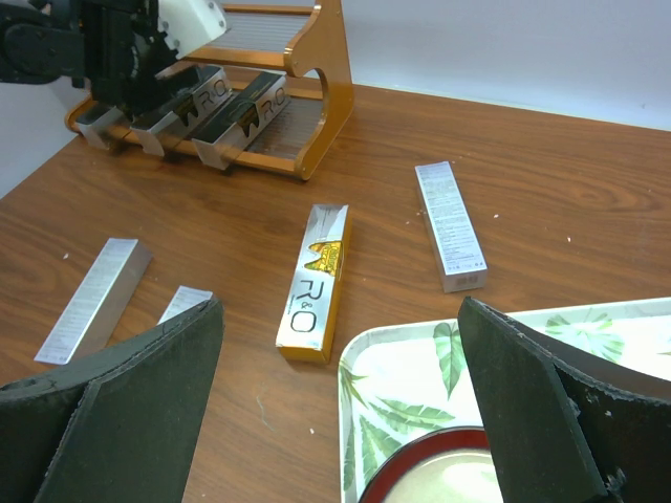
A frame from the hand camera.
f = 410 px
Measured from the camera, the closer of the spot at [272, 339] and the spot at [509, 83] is the spot at [272, 339].
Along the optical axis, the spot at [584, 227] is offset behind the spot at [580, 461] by 40.5 centimeters.
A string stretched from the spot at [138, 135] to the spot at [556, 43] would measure 61.6 centimeters.
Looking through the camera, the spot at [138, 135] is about 62.0 centimeters away.
